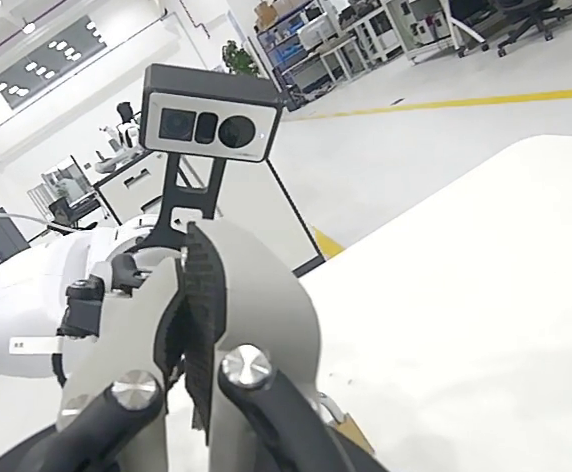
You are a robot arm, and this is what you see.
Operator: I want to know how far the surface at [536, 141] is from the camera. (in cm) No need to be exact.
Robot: around 62 cm
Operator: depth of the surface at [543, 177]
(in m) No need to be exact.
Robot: around 0.54 m
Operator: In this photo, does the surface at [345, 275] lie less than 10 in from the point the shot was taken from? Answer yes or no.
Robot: no
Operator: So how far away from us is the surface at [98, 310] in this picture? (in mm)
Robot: around 183 mm
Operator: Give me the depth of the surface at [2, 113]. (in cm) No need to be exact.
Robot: around 536 cm
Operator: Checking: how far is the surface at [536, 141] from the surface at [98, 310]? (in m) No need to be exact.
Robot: around 0.58 m
